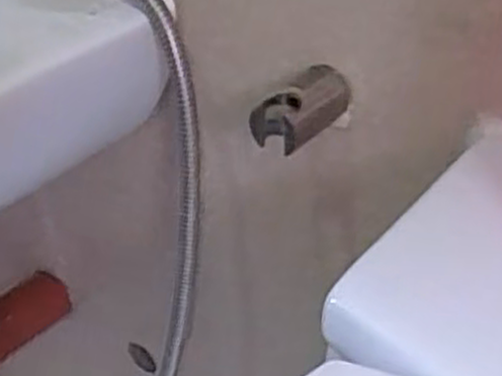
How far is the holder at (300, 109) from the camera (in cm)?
46.2
